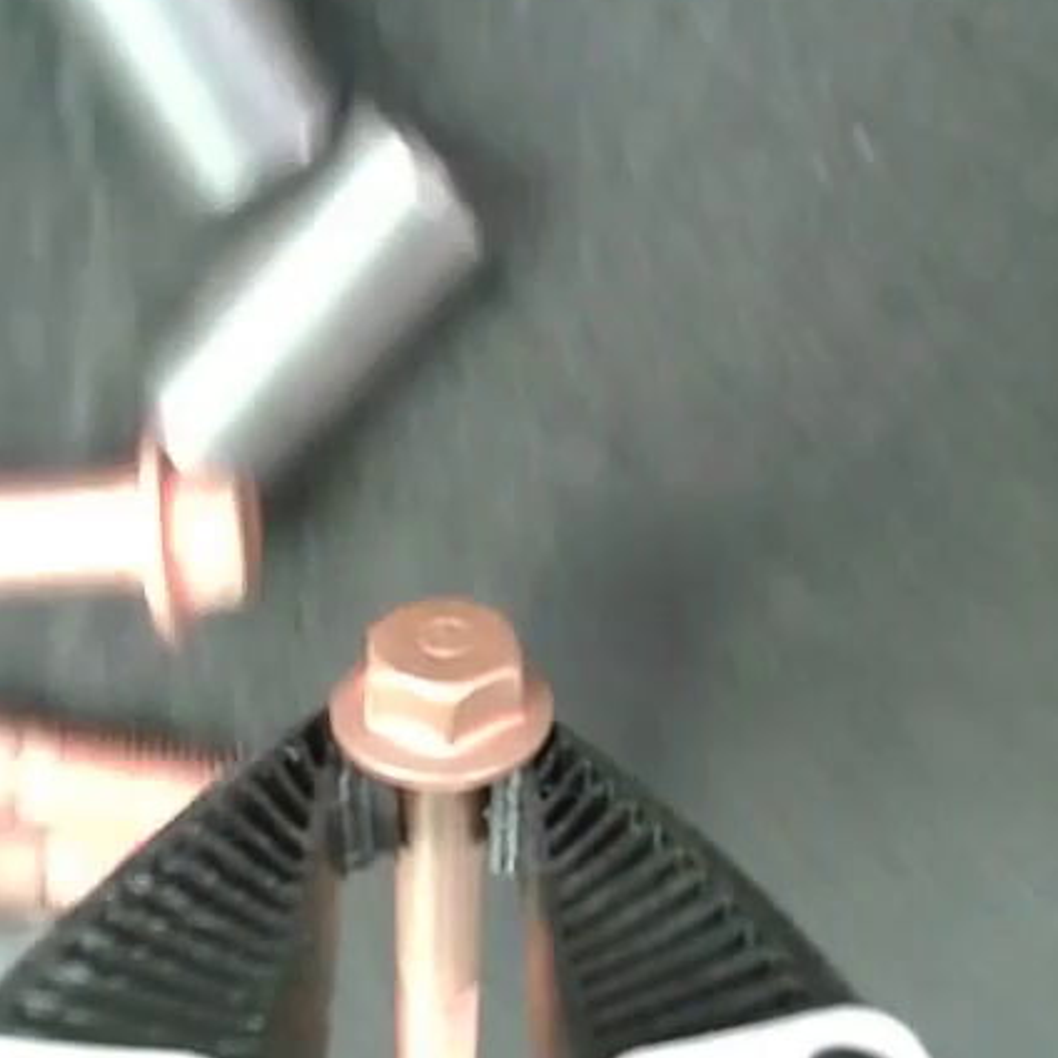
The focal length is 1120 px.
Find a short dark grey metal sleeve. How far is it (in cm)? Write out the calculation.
Position in the image: (340, 273)
Edges: (172, 459), (441, 160)
Size in pixels = sqrt((441 - 172)^2 + (459 - 160)^2) = 402 px
True size ≈ 4.7 cm
Distance = focal length * true size / size in pixels = 1120 * 4.7 / 402 = 13.1 cm
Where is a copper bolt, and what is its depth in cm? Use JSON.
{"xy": [445, 712], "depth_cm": 11.2}
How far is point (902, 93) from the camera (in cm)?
13.3
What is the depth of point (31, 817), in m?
0.160
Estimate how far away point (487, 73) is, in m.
0.125
